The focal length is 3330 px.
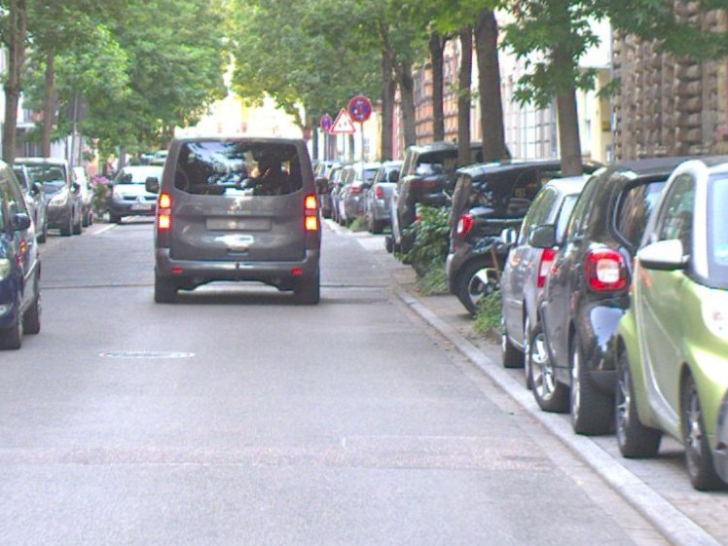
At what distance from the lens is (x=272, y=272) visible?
36268 millimetres

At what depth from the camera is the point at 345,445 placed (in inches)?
721

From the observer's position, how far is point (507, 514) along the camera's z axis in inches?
587

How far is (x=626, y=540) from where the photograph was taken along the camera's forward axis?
13.9m

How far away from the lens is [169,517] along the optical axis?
14.4m

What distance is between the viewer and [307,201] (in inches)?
1433

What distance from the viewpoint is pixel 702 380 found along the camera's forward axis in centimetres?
1589

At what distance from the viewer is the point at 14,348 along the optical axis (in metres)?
28.4
